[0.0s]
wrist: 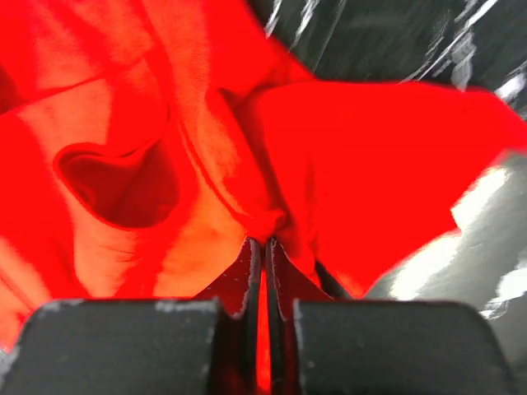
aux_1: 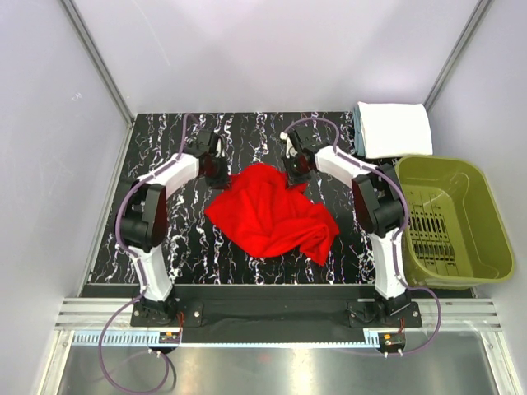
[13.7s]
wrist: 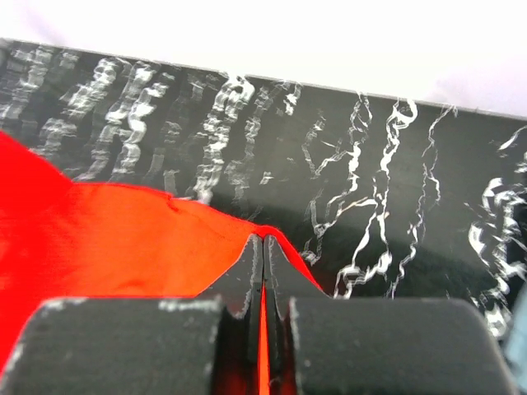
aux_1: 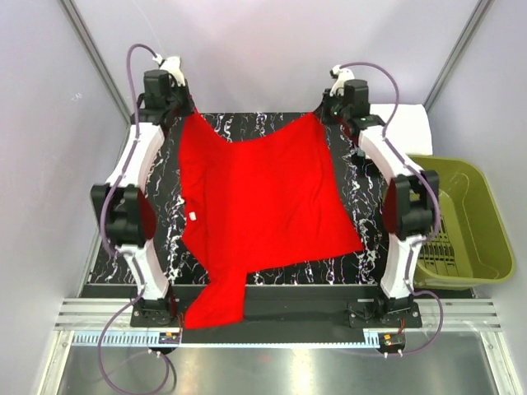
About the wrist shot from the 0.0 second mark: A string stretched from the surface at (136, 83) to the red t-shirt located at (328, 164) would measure 9 centimeters.
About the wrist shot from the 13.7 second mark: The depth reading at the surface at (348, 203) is 35 centimeters.
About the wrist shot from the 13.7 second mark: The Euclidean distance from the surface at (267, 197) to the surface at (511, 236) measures 24 centimeters.
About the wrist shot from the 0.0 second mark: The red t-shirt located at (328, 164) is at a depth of 14 centimeters.
